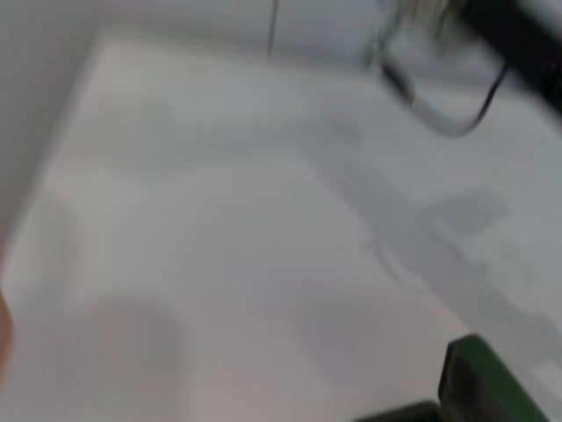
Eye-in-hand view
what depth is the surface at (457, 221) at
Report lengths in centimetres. 50.9
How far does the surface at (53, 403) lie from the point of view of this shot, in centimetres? 31.0
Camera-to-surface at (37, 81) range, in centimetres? 59.2
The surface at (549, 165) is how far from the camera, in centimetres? 63.2
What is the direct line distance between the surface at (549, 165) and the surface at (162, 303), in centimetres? 48.6
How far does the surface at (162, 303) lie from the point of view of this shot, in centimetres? 37.6
